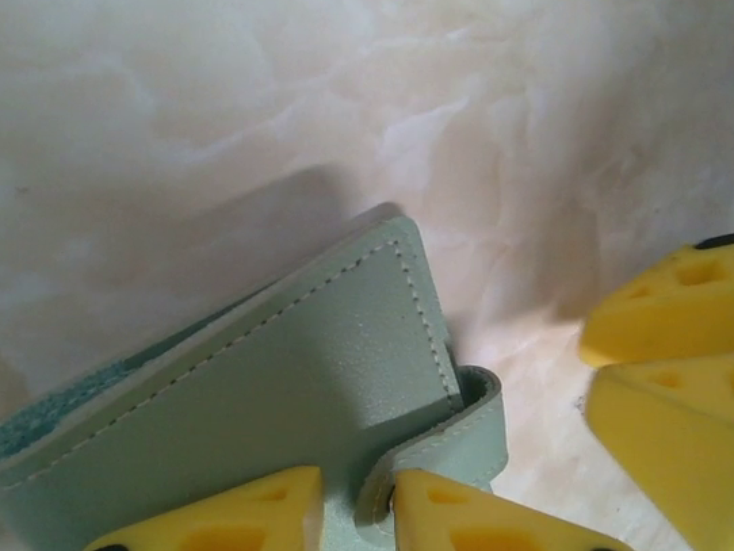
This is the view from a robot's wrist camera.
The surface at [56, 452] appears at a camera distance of 7 centimetres.
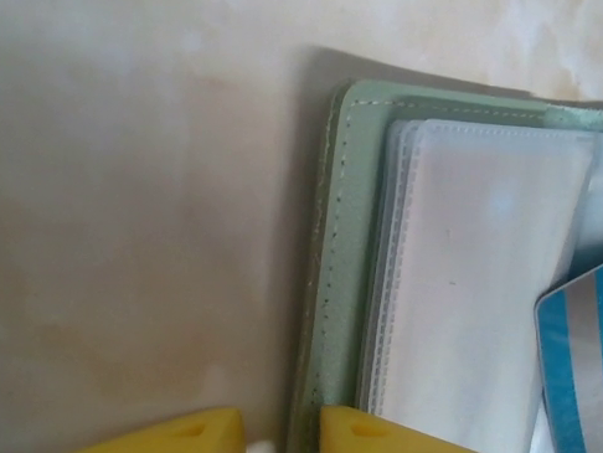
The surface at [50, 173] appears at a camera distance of 6 centimetres.
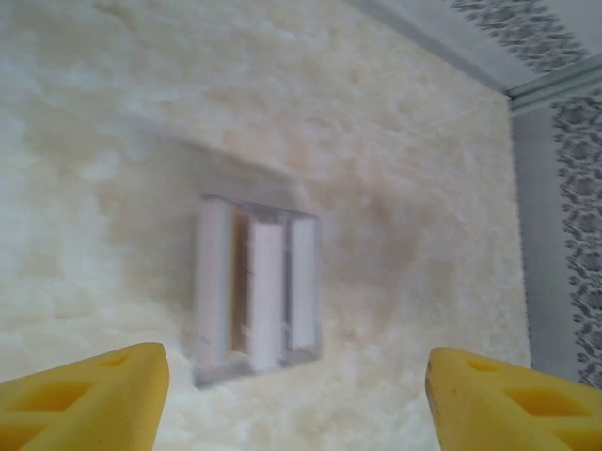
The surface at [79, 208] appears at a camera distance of 22 centimetres.
